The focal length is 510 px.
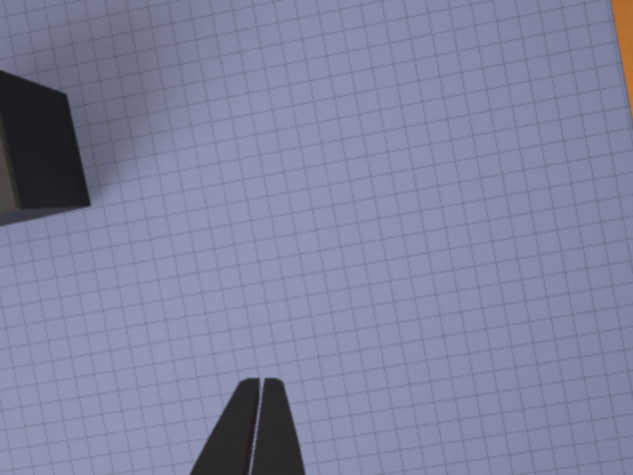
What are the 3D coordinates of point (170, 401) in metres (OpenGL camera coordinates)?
(-0.067, -0.075, -0.240)

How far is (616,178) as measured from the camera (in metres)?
0.220

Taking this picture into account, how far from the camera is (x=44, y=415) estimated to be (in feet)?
0.803

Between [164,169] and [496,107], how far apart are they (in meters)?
0.151

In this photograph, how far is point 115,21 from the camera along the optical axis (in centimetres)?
22.8

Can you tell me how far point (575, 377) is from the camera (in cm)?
22.9

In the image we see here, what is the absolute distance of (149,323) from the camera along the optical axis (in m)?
0.238

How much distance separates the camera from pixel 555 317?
227 mm

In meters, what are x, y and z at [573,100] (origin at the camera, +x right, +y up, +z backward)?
(0.111, 0.059, -0.219)

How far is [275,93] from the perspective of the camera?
0.742ft

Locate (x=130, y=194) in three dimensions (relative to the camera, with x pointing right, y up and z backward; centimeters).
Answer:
(-8.5, 2.0, -23.4)

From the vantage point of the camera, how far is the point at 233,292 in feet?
0.770

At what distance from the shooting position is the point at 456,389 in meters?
0.232
